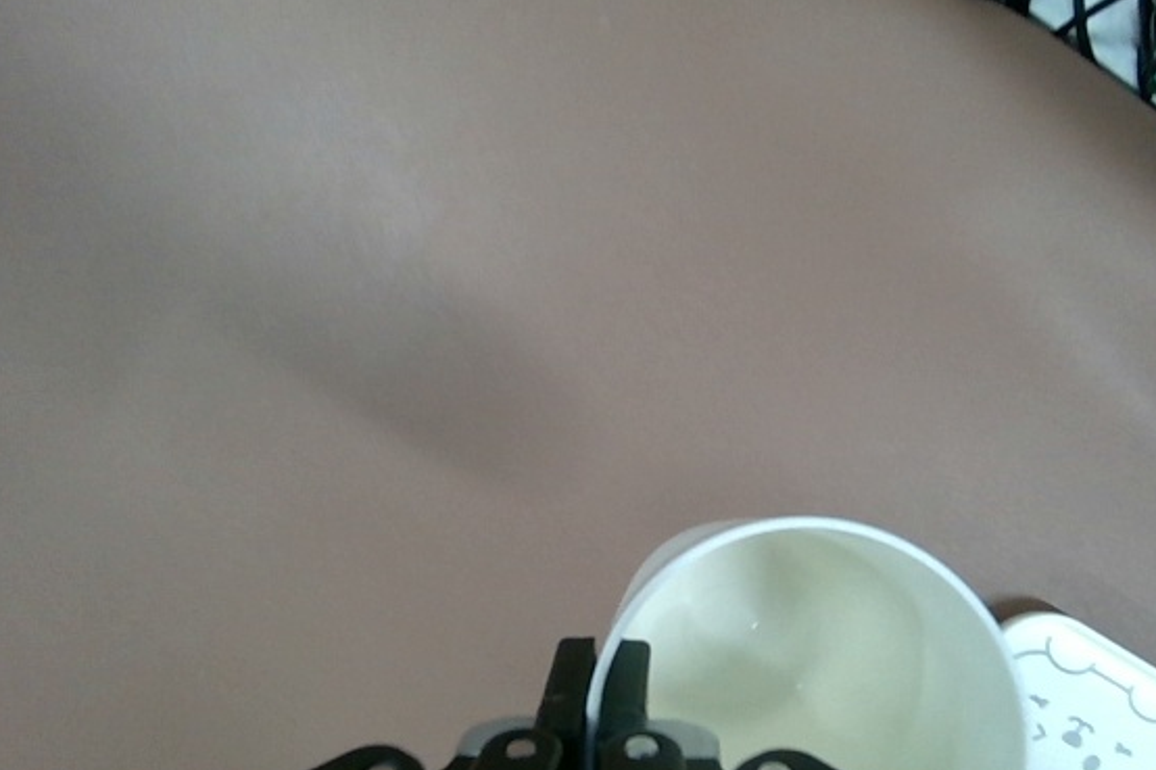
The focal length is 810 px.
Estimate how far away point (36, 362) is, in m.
0.378
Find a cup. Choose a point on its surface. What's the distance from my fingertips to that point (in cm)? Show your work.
Where the fingertips would meet: pixel (600, 715), depth ≈ 16.4 cm
Cup: pixel (814, 635), depth ≈ 20.9 cm
Ahead = object depth - fingertip depth = 20.9 - 16.4 = 4.5 cm
Right of the fingertips ≈ 5.3 cm
Down from the fingertips ≈ -0.4 cm
Straight-line distance = √(ahead² + right² + down²) = √(4.5² + 5.3² + (-0.4)²) = 7.0 cm
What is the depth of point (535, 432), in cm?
38.6
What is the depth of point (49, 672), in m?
0.386
